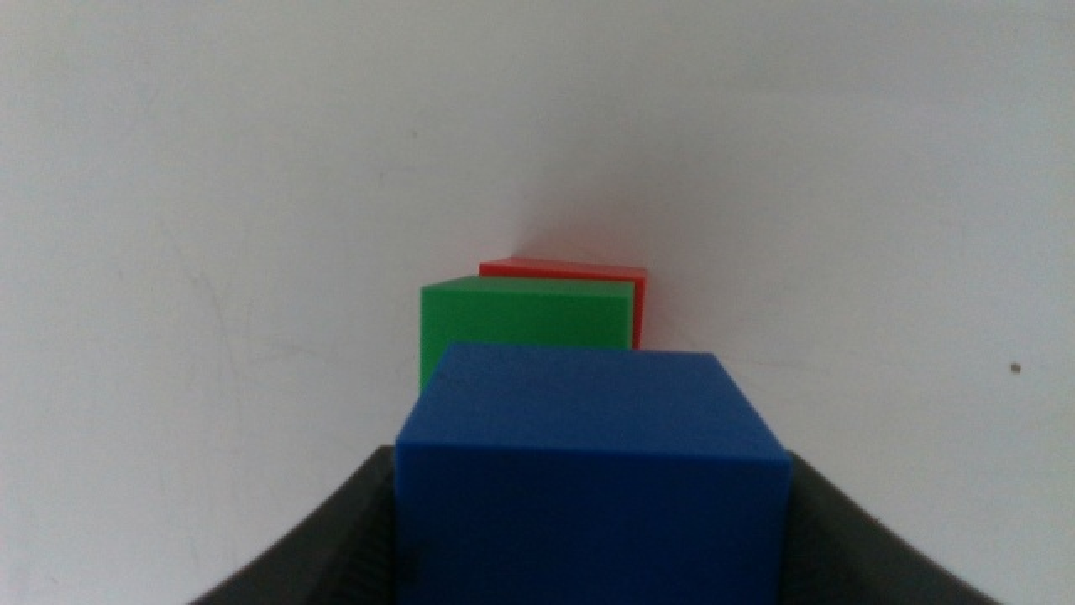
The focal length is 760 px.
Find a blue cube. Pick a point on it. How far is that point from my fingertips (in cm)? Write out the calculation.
Where the fingertips would meet: at (573, 511), depth ≈ 11.9 cm
Blue cube: at (595, 462), depth ≈ 10.0 cm
Forward = object depth - fingertip depth = 10.0 - 11.9 = -1.9 cm
Right of the fingertips ≈ 0.2 cm
Down from the fingertips ≈ -1.1 cm
Distance = sqrt(forward^2 + right^2 + down^2) = sqrt((-1.9)^2 + 0.2^2 + (-1.1)^2) = 2.2 cm
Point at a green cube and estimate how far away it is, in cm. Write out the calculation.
Position in the image: (479, 310)
Edges: (421, 336), (632, 295)
Size in the image = sqrt((632 - 421)^2 + (336 - 295)^2) = 215 px
Physical size ≈ 5.5 cm
Distance from the camera = focal length * physical size / size in the image = 760 * 5.5 / 215 = 19.4 cm
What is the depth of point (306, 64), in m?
0.28
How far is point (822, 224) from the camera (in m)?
0.26
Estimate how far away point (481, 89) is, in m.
0.27
